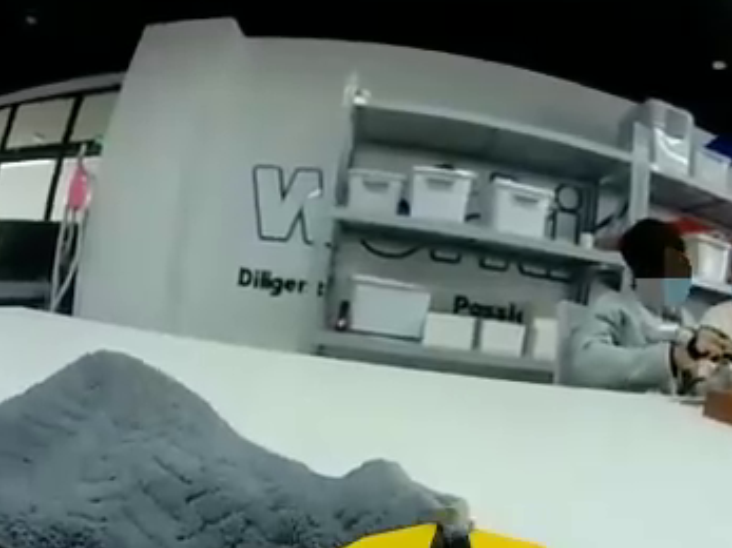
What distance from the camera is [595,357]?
1.049 m

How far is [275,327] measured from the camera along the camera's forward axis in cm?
260.4

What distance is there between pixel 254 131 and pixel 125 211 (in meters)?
0.959

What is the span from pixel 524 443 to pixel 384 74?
2.708 meters

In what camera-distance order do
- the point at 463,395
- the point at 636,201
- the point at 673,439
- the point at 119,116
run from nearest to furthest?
the point at 673,439, the point at 463,395, the point at 636,201, the point at 119,116

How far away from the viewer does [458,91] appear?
8.735 feet

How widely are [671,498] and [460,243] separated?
7.622 ft

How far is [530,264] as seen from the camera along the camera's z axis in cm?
255.6

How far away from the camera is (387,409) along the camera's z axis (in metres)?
0.518

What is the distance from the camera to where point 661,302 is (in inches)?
44.85

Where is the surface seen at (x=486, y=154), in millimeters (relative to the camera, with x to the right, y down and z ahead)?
(675, -704, 2468)

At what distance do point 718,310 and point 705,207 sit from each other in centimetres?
128.0

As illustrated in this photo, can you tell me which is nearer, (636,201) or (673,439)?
(673,439)

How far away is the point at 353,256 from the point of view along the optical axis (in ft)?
8.515

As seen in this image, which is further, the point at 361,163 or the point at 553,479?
the point at 361,163

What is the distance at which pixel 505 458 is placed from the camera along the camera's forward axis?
1.195 feet

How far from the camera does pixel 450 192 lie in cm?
195.4

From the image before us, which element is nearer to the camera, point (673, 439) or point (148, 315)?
point (673, 439)

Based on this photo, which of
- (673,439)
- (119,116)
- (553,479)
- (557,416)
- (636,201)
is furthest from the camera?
(119,116)

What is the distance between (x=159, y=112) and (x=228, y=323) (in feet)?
4.801

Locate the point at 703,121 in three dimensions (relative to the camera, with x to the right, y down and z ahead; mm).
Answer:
(2484, -1282, 2556)

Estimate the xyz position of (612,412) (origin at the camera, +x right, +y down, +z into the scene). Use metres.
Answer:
(0.398, 0.220, 0.620)

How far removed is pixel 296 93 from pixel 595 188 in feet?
6.549
